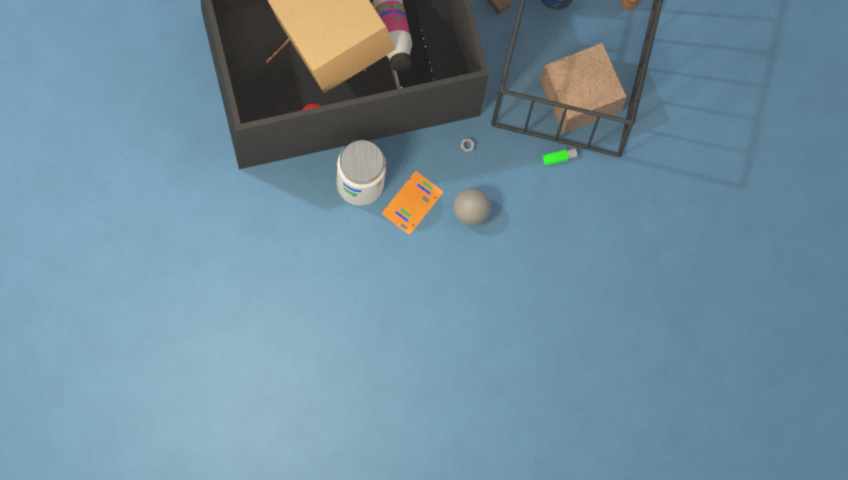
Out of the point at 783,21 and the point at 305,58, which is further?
the point at 783,21

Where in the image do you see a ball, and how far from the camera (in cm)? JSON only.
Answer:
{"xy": [472, 206], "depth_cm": 464.1}

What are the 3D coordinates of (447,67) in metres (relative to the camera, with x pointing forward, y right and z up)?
(4.747, 0.036, 0.266)

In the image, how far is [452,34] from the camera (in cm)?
476.0

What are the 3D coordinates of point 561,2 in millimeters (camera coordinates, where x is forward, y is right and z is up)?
(4744, 212, 366)

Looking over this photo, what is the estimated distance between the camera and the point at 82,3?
15.581 ft

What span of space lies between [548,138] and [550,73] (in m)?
0.111

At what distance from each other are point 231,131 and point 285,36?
0.634 ft

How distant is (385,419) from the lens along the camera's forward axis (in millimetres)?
4614

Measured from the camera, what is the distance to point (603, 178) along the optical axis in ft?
15.480

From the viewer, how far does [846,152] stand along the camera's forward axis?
15.567 feet

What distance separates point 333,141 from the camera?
467.1 cm

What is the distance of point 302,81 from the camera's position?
15.522 ft

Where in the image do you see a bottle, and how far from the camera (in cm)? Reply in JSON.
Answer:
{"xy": [396, 32], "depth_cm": 458.7}

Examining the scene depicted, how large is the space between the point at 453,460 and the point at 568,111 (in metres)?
0.555

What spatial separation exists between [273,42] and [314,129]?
0.744 feet

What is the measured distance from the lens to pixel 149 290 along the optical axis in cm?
464.6
